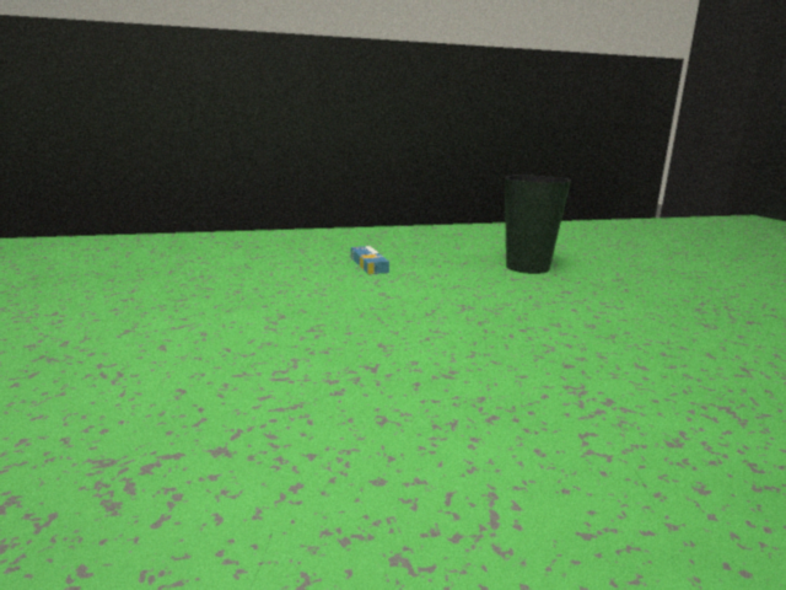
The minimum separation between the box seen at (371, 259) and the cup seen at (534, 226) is 14.5 centimeters.
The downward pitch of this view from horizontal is 18°.
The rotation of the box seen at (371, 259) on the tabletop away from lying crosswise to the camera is 71°.
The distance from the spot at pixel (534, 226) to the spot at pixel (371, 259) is 18.9 centimeters.
